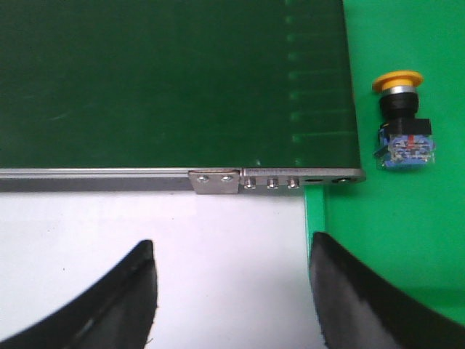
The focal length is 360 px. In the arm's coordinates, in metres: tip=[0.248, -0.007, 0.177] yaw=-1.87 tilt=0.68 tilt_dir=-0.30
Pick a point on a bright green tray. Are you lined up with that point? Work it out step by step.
Bright green tray: at (399, 221)
Spot straight below the gripper: (239, 277)
Gap right in the image ≈ 0.129 m
Gap up in the image ≈ 0.040 m
Image right, in the arm's axes = (cos(yaw), sin(yaw)) = (cos(-1.87), sin(-1.87)) = (-0.295, -0.956)
Image up, in the arm's axes = (-sin(yaw), cos(yaw)) = (0.956, -0.295)
Move = gap right × image right + gap up × image up = 0.129 × (-0.295, -0.956) + 0.040 × (0.956, -0.295) = (0.000, -0.135) m
Goal = tip + move = (0.248, -0.007) + (0.000, -0.135) = (0.248, -0.142) m
Length of the move = √(0.000² + (-0.135)²) = 0.135 m
Lined up (within 0.02 m)? 0.135 ≥ 0.02, so no
